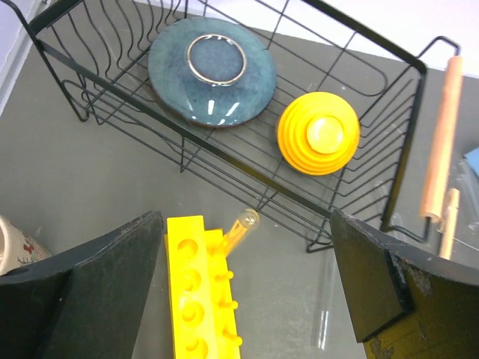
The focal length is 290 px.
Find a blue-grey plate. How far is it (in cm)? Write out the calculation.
Location: (212, 70)
Edges: (159, 33), (263, 108)
Apparent size = sqrt((263 - 159)^2 + (108 - 33)^2) = 128 px
Real size ≈ 20.7 cm
Distance = focal length * real size / apparent size = 290 * 20.7 / 128 = 46.9 cm
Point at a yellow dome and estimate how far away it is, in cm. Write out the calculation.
Location: (318, 126)
Edges: (277, 133), (359, 133)
Apparent size = 359 - 277 = 82 px
Real size ≈ 12.2 cm
Distance = focal length * real size / apparent size = 290 * 12.2 / 82 = 43.1 cm
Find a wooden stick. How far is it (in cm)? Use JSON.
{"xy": [435, 187], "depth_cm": 27.6}
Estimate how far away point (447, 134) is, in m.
0.311
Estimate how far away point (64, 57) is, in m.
0.287
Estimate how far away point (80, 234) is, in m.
0.368
